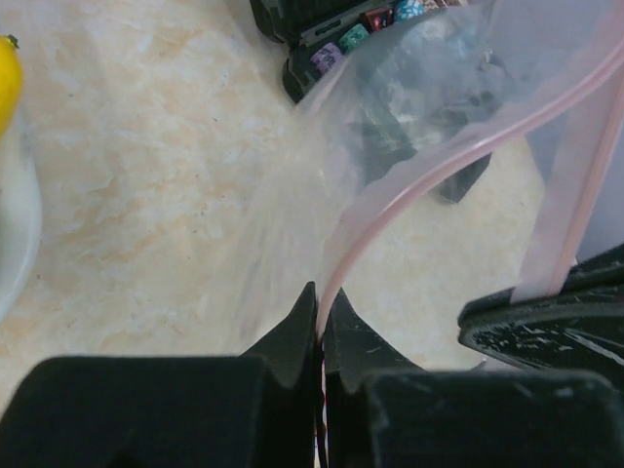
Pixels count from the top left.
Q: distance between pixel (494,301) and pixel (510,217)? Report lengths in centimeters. 51.7
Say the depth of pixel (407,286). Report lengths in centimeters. 49.8
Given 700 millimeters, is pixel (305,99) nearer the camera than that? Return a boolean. True
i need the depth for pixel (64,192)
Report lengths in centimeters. 35.8
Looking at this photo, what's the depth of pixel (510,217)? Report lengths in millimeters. 621
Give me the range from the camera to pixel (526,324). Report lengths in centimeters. 14.9
